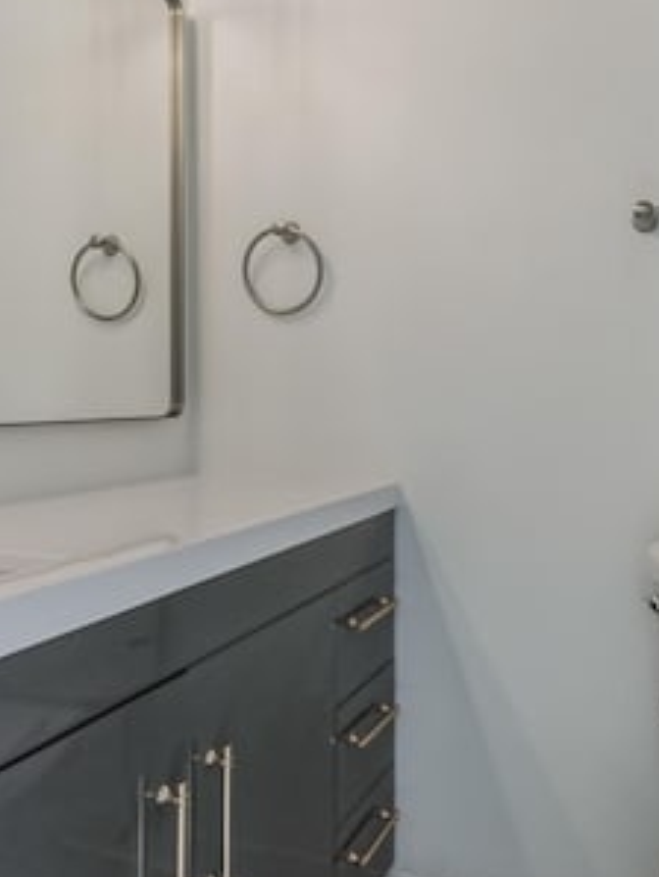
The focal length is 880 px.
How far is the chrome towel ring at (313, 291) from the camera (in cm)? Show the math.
Edge pixels: (283, 220), (283, 319)
True size ≈ 21.0 cm
Size in the image = 319 - 220 = 99 px
Distance = focal length × true size / size in the image = 880 × 21.0 / 99 = 186.7 cm
